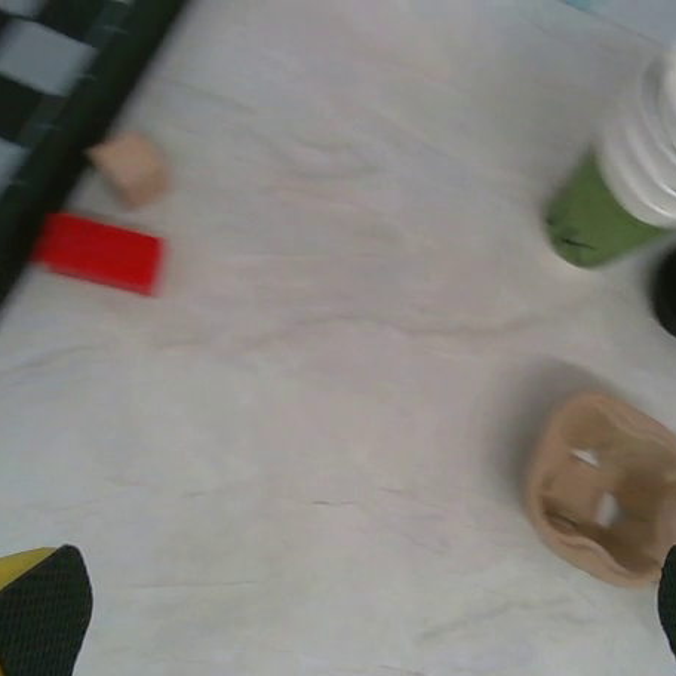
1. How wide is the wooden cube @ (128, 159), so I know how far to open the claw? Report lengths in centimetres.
Just about 3.5cm.
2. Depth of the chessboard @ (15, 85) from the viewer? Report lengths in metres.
Its depth is about 0.327m.
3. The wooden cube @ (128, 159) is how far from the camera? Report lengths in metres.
Maybe 0.341m.
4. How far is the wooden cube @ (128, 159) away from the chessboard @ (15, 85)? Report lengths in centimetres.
Best guess: 7.1cm.
